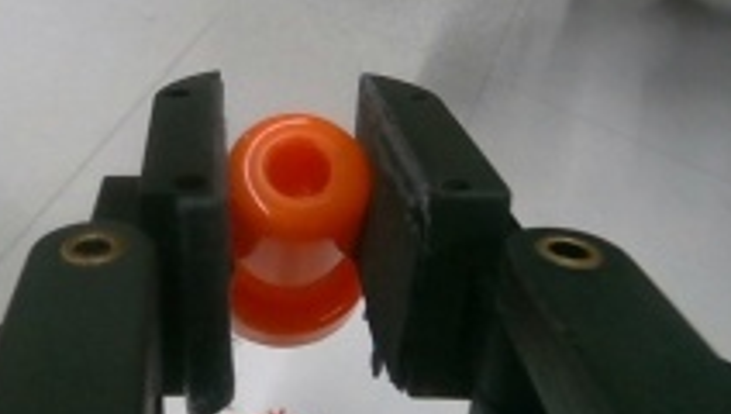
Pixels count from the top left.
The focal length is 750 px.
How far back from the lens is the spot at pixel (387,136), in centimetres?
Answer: 9.2 centimetres
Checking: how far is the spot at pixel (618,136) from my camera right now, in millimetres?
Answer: 268 millimetres
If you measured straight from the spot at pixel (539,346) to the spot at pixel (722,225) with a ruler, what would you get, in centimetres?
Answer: 20.7 centimetres
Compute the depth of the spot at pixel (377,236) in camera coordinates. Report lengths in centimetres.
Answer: 9.4 centimetres
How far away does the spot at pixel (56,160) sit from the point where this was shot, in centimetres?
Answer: 19.7 centimetres
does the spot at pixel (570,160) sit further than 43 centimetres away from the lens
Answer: nope
